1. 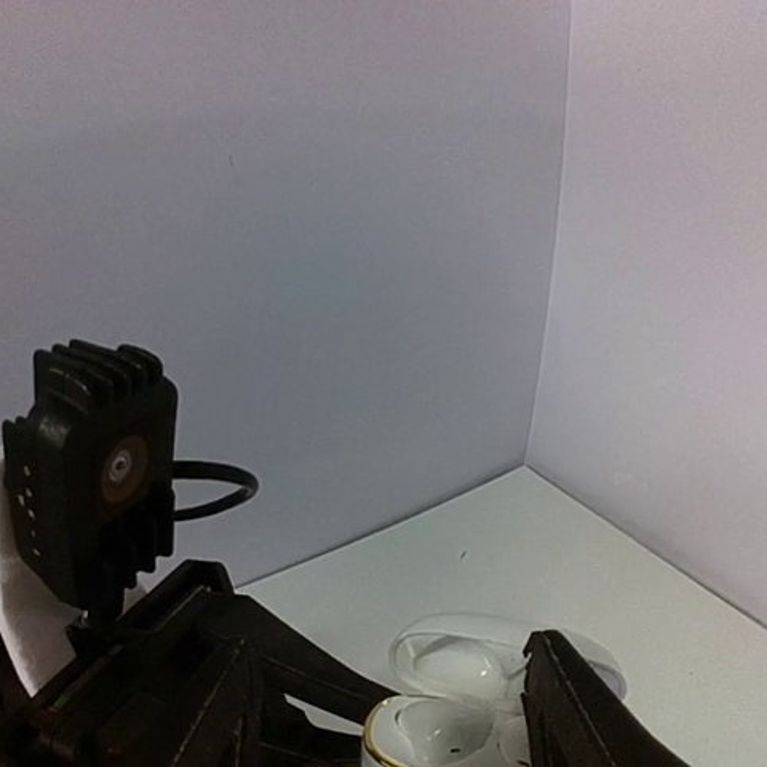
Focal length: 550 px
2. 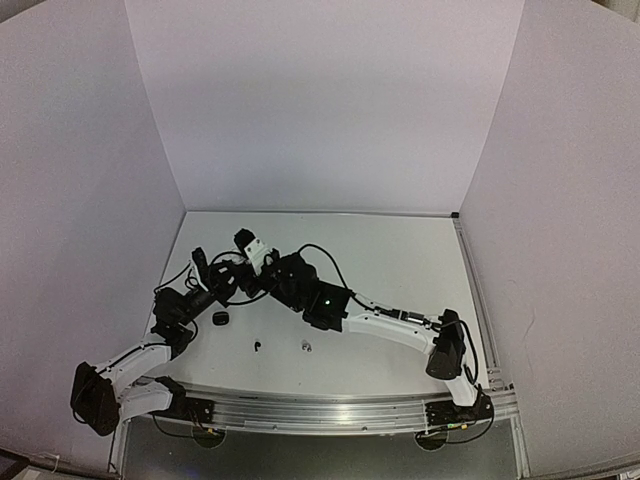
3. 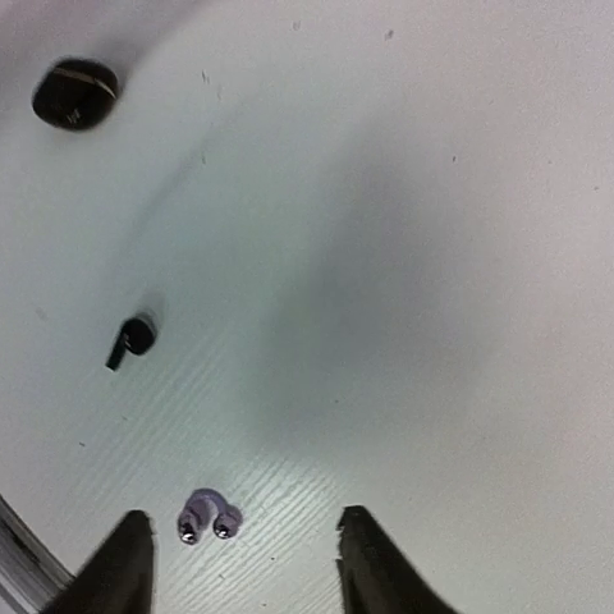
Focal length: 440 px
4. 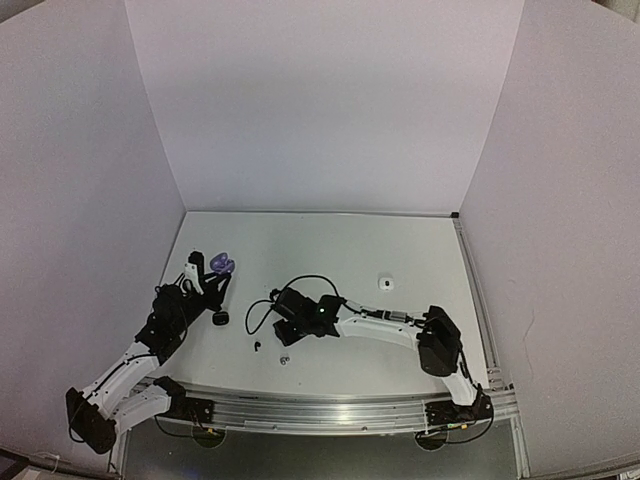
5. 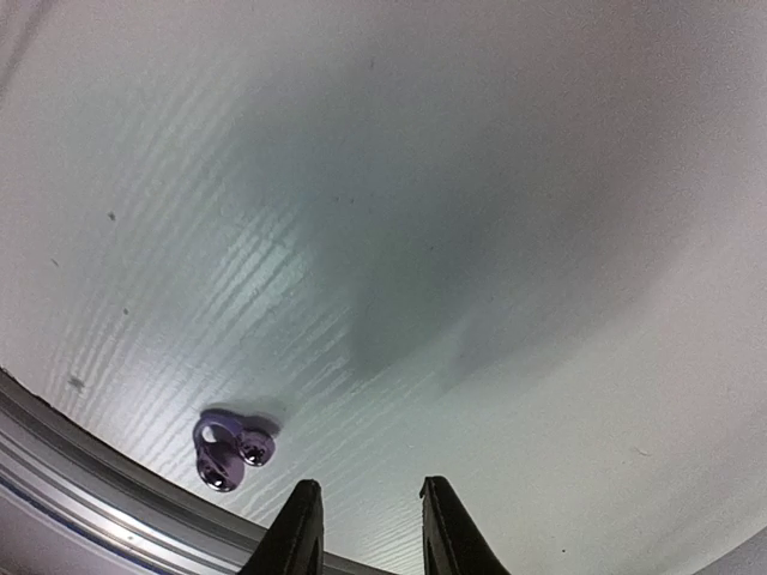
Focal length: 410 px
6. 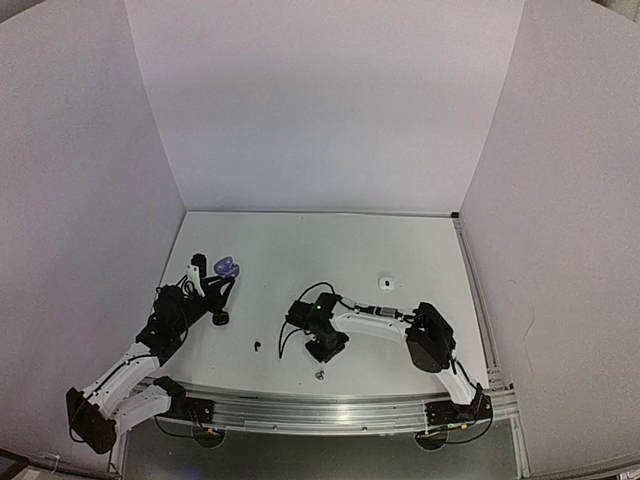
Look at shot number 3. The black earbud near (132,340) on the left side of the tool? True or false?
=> True.
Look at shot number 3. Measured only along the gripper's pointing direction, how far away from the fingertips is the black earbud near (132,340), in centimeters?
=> 12.0 centimeters.
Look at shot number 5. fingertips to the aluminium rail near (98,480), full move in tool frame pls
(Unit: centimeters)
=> 12.9 centimeters to the left, 5.8 centimeters down, 3.4 centimeters forward.
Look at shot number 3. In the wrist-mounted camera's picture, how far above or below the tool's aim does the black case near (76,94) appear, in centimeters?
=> 10.1 centimeters up.
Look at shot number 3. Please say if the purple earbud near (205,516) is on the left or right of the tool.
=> Left.
